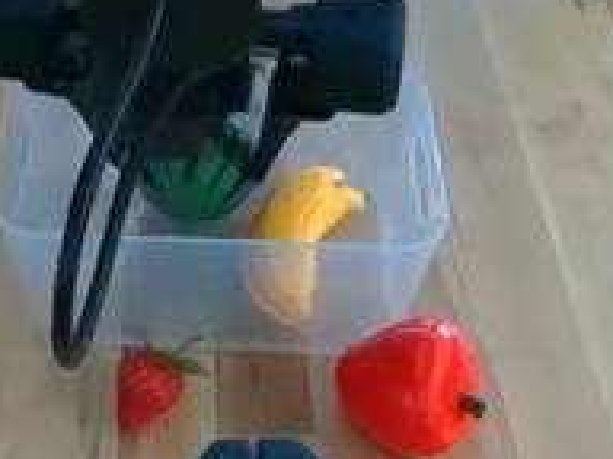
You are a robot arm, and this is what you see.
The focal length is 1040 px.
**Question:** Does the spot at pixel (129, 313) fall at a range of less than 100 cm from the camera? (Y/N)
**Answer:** Y

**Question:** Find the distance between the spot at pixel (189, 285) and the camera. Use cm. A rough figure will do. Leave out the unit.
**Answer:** 46

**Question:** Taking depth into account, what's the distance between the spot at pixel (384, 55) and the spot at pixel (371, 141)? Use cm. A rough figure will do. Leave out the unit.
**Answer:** 16

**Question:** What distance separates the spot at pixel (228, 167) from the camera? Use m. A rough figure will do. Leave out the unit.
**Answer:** 0.46

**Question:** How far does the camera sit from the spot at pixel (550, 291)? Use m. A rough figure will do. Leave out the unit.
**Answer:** 0.54

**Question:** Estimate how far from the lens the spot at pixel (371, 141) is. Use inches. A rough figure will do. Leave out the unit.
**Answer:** 22

